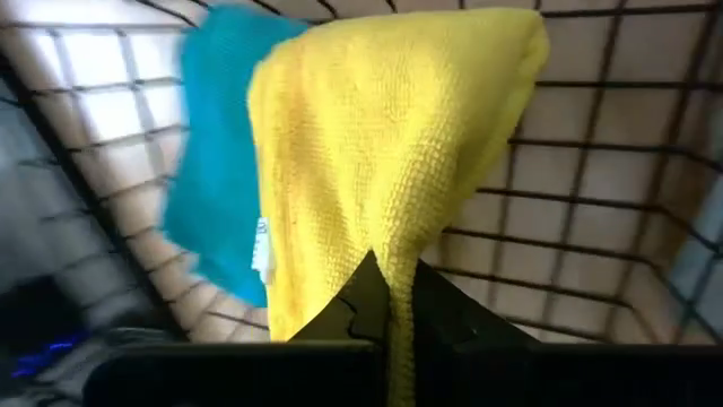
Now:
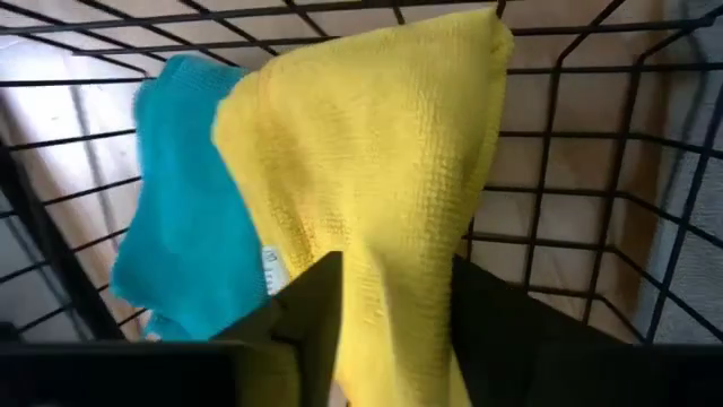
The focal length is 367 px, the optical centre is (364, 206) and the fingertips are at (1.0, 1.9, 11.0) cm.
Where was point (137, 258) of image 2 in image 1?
[182, 203]
